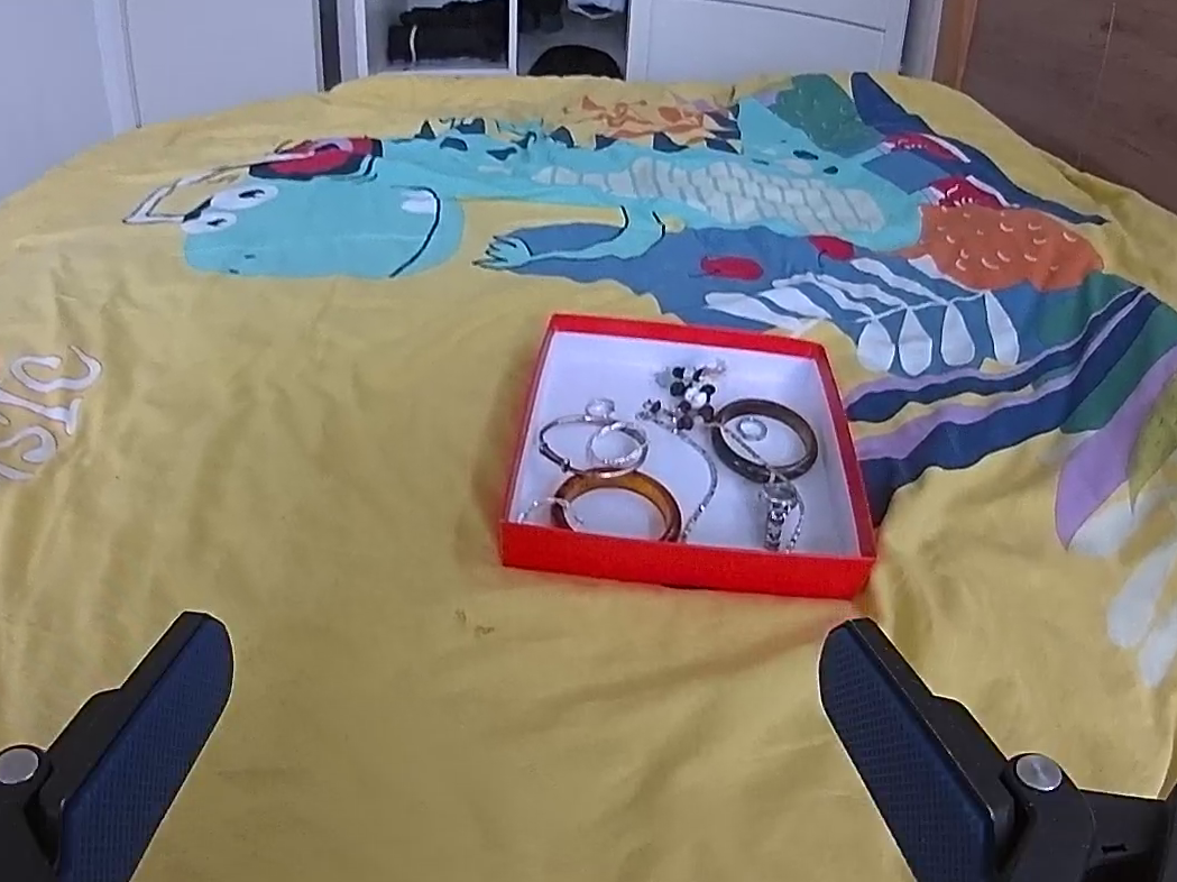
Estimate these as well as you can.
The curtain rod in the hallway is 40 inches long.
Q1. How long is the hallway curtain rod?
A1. 40 inches

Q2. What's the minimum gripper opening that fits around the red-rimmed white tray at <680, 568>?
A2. About 8.6 inches.

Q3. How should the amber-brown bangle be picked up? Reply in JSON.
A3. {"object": "amber-brown bangle", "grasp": "pinch one side of the ring", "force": "gentle", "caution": "avoid snagging nearby jewelry"}

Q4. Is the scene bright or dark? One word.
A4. Bright

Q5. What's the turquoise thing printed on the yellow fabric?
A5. A cartoon crocodile or dinosaur

